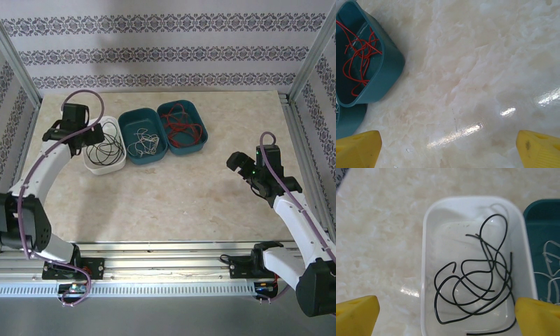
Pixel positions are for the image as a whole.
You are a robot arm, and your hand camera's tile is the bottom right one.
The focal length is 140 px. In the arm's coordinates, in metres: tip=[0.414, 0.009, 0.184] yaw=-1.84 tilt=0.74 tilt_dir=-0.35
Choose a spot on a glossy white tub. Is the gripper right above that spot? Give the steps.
Glossy white tub: at (427, 255)
Spot straight below the gripper: (439, 296)
Offset right in the picture ≈ -0.022 m
Offset up in the picture ≈ 0.065 m
Picture right, in the arm's axes = (cos(yaw), sin(yaw)) = (cos(-1.84), sin(-1.84)) = (-0.266, -0.964)
Picture up, in the arm's axes = (-sin(yaw), cos(yaw)) = (0.964, -0.266)
Move = offset right × picture right + offset up × picture up = -0.022 × (-0.266, -0.964) + 0.065 × (0.964, -0.266) = (0.069, 0.004) m
New position = tip + move = (0.414, 0.009) + (0.069, 0.004) = (0.483, 0.013) m
Length of the move = √(0.069² + 0.004²) = 0.069 m
Lined up (within 0.02 m)? 0.069 ≥ 0.02, so no
